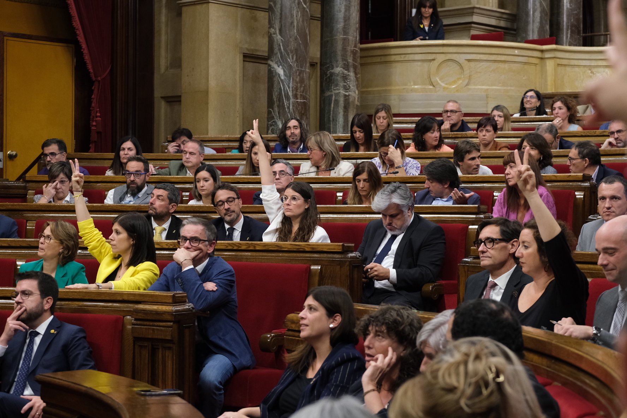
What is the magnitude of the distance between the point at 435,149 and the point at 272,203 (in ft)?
11.9

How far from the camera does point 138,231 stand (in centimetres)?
660

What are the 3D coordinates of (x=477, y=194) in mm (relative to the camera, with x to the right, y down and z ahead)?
(896, -78, 8633)

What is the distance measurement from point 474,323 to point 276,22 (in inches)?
549

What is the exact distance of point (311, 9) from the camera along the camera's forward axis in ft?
66.7

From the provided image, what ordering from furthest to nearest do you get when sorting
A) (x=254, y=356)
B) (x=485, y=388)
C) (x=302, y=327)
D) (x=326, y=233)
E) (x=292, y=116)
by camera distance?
(x=292, y=116), (x=326, y=233), (x=254, y=356), (x=302, y=327), (x=485, y=388)

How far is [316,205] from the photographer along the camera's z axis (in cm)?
764

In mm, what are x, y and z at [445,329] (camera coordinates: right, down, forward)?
(292, 269, 3510)

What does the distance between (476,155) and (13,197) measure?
3488mm

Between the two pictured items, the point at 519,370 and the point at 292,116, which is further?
the point at 292,116

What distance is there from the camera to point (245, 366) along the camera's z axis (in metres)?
5.96

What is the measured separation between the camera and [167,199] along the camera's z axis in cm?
865

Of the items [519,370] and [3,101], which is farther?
[3,101]

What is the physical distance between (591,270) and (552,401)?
2.76 meters

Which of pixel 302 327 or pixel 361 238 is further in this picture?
pixel 361 238

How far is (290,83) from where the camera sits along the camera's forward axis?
54.8 ft

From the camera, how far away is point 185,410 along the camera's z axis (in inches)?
160

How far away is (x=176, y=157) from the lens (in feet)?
44.2

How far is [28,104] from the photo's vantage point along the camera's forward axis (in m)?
17.3

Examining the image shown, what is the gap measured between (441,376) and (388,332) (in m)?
2.08

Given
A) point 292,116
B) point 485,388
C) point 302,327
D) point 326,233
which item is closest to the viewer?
point 485,388

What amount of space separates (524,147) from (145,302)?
12.3 feet

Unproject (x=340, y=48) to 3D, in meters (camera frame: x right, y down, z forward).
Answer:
(0.30, -1.80, 17.72)
